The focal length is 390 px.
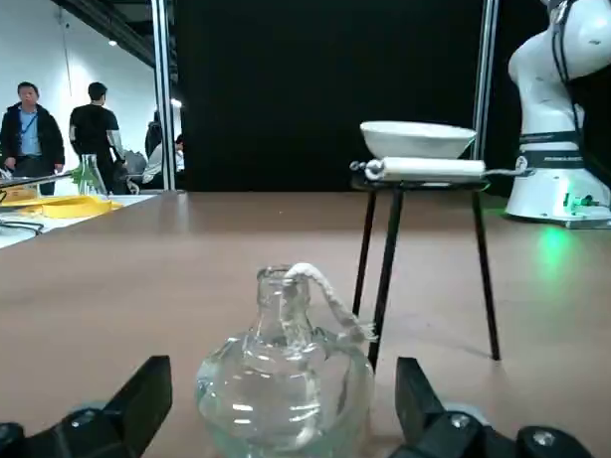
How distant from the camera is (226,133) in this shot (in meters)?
1.419

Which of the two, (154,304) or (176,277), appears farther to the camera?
(176,277)

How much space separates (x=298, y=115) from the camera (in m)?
1.403

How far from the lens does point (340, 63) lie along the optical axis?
136.9cm

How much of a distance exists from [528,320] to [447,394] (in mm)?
154

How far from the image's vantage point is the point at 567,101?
2.494 ft

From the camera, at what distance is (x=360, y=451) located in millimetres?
185

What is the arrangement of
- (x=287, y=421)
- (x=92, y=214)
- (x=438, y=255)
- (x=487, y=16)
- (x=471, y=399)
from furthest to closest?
(x=487, y=16) → (x=92, y=214) → (x=438, y=255) → (x=471, y=399) → (x=287, y=421)

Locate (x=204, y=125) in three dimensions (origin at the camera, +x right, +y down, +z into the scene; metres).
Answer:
(-0.369, -0.377, 1.415)

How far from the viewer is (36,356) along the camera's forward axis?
27.2cm

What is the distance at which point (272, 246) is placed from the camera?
602 millimetres

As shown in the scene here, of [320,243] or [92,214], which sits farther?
[92,214]

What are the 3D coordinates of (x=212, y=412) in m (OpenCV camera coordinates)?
(-0.038, 0.074, 0.153)

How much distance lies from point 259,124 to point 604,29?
3.309 feet

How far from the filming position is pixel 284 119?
1.405 meters

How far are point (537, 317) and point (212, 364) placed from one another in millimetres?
305

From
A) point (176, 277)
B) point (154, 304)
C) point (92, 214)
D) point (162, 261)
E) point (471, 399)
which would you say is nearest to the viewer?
point (471, 399)

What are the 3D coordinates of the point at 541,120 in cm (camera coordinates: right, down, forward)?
(48.3, -22.2, 78.6)

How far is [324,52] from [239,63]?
304mm

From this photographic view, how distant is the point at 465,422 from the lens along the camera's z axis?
93 millimetres

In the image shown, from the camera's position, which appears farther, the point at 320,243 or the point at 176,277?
the point at 320,243

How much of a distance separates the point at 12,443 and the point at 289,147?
4.522 feet

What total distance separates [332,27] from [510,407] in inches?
54.64
